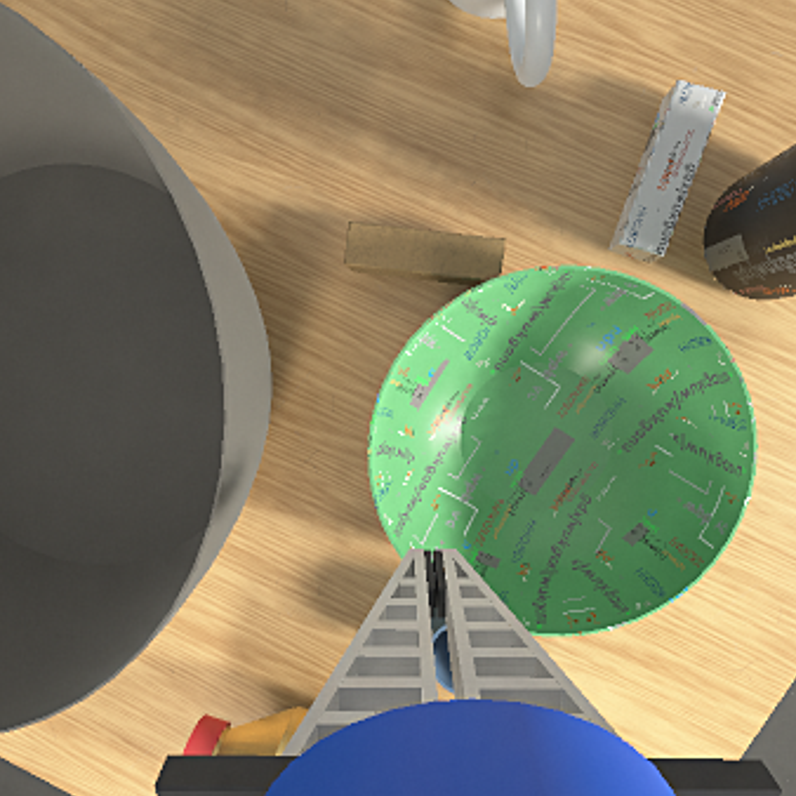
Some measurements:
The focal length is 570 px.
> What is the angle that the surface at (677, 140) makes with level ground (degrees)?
0 degrees
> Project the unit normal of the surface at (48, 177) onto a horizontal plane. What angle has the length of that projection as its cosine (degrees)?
88 degrees
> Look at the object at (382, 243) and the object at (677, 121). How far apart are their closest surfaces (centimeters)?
5cm
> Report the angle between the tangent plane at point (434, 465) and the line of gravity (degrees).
51 degrees
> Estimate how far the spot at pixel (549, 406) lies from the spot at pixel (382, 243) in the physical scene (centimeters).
10cm
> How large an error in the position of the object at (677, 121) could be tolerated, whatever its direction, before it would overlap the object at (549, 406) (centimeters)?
3cm
